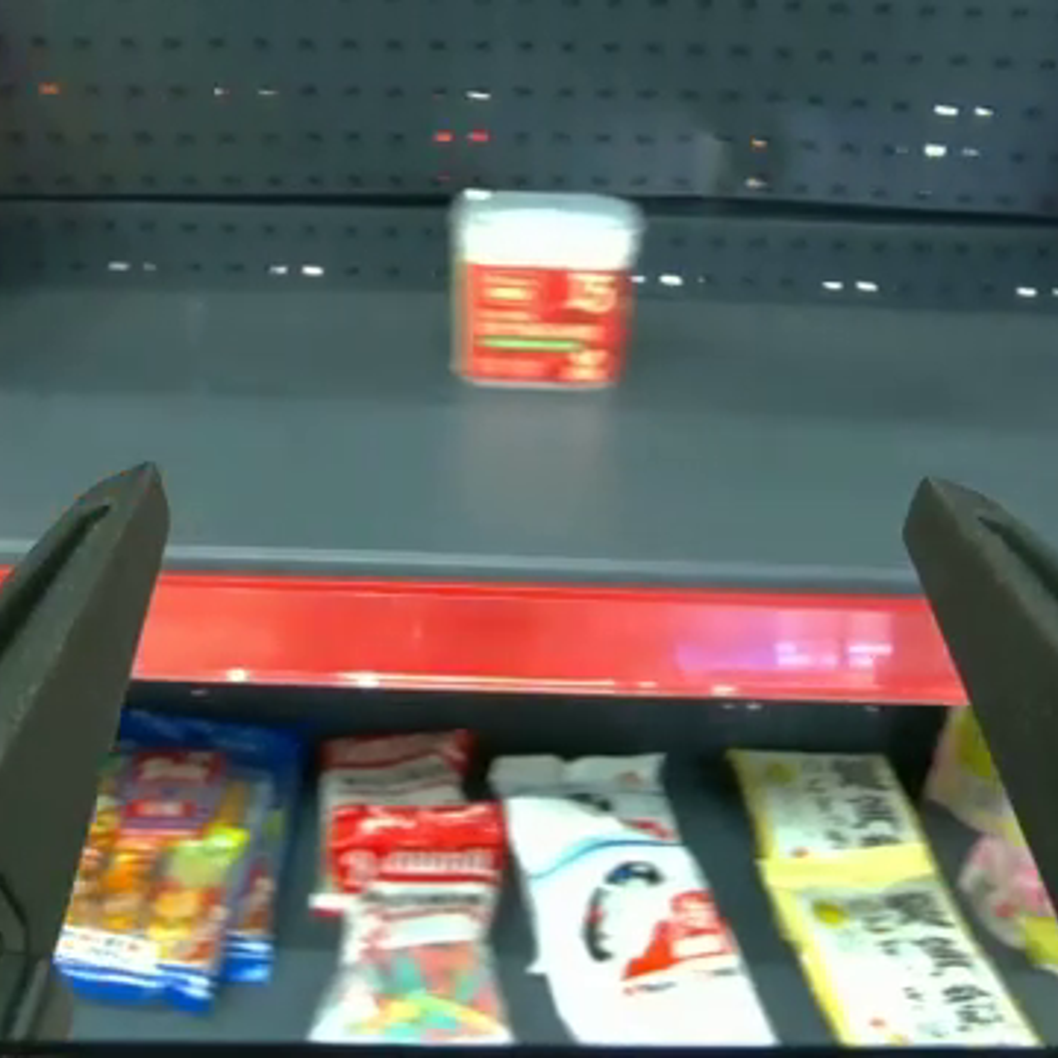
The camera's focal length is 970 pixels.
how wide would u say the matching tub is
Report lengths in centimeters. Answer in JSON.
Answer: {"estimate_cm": 8.6}
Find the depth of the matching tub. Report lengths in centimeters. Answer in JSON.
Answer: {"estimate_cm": 46.5}
